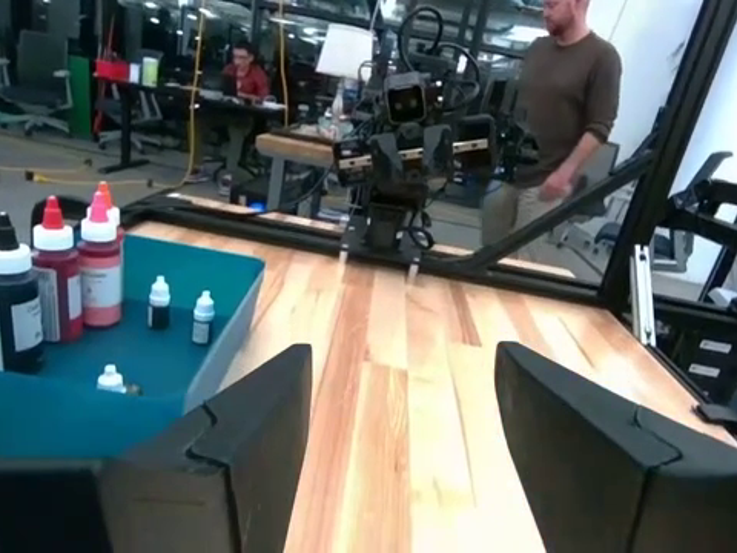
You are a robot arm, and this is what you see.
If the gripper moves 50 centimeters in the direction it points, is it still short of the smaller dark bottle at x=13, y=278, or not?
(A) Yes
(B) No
B
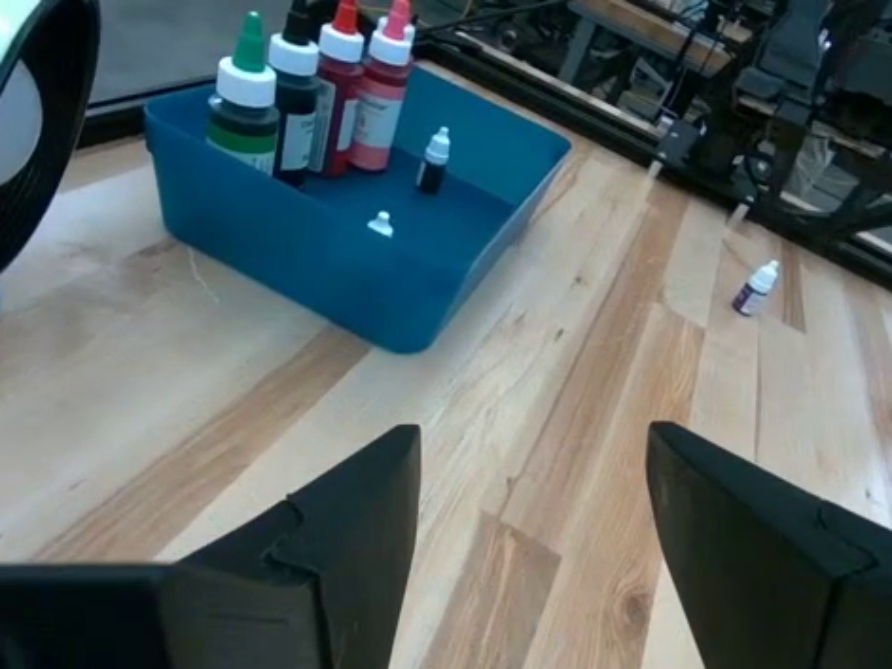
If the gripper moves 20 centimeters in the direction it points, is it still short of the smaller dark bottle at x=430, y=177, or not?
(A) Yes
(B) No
A
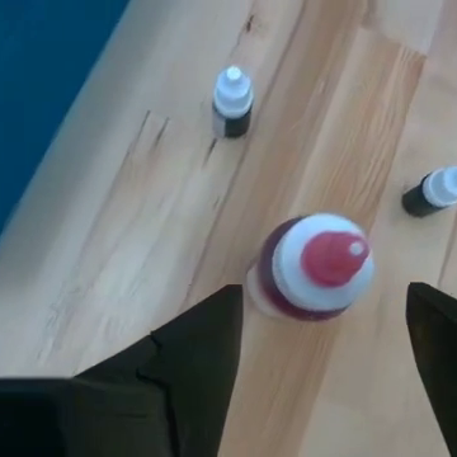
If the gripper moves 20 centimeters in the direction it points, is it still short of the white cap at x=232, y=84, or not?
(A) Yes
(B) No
B
